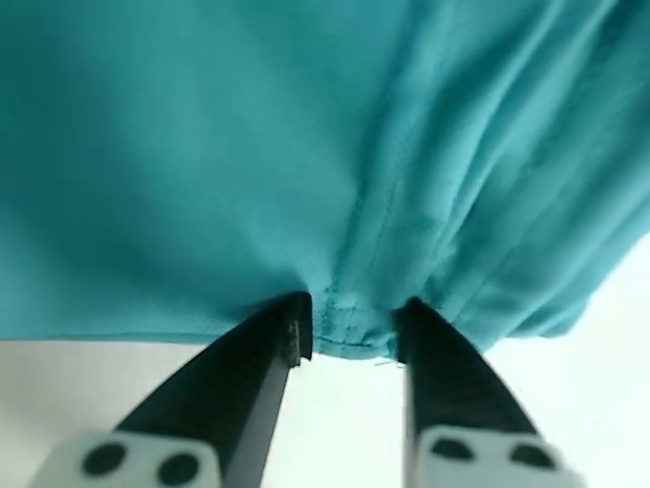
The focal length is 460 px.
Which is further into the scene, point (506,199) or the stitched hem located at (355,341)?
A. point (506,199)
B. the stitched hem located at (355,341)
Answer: B. the stitched hem located at (355,341)
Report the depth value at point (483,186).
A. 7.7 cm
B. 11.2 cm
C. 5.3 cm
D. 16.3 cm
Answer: B. 11.2 cm
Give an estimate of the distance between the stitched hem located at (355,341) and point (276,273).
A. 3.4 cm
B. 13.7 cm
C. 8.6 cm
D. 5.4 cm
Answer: A. 3.4 cm
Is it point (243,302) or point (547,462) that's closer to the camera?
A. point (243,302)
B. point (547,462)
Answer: B. point (547,462)
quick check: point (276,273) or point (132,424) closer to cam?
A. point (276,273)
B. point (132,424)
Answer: B. point (132,424)
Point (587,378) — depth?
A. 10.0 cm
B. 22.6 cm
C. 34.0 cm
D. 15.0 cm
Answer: D. 15.0 cm
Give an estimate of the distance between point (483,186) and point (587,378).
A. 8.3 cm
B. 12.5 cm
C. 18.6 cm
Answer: A. 8.3 cm
